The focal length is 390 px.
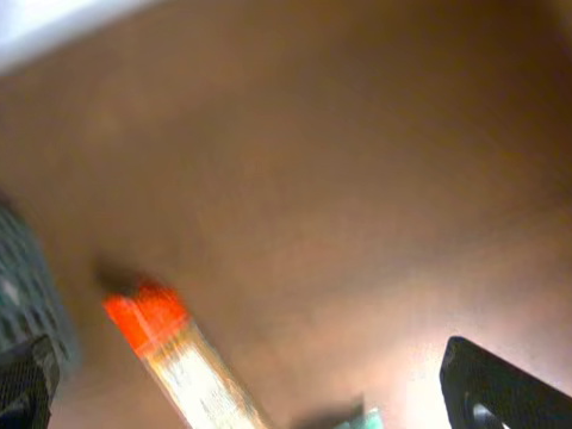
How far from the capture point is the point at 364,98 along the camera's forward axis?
1.474 ft

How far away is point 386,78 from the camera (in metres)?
0.45

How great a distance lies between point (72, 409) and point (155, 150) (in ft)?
1.01

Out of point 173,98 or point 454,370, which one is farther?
point 173,98

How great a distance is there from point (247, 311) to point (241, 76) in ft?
0.89

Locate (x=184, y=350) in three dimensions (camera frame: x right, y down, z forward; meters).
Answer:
(-0.096, 0.128, 0.357)

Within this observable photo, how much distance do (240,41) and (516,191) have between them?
0.35 metres

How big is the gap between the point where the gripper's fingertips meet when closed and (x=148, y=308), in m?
0.29

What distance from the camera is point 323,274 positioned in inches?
16.91

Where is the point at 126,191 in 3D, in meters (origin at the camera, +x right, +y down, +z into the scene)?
(-0.185, -0.027, 0.435)

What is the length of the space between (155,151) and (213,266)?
0.15 metres

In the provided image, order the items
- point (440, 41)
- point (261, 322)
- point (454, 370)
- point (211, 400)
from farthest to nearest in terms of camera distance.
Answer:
point (440, 41) > point (261, 322) > point (211, 400) > point (454, 370)

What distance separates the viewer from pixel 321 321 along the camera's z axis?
425 mm

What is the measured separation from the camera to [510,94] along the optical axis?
0.45 m

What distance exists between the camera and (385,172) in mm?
441

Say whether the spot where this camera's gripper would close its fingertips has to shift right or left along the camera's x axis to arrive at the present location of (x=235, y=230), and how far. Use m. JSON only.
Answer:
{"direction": "left", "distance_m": 0.049}

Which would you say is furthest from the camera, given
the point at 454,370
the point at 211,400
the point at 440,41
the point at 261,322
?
the point at 440,41

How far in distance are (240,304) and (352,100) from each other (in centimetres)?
26.2

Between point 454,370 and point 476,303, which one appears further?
point 476,303

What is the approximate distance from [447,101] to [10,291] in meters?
0.51

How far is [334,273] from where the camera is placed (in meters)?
0.43

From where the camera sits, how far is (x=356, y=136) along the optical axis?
0.45 metres

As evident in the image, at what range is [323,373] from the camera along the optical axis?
1.376ft

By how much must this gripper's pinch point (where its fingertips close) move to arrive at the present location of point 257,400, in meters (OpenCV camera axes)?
(-0.022, 0.167, 0.321)

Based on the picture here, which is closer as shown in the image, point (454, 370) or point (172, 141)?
point (454, 370)

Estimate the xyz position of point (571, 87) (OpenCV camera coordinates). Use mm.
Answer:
(313, -140, 454)

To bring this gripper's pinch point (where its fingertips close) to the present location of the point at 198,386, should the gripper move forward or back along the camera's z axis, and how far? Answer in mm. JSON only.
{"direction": "forward", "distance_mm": 258}
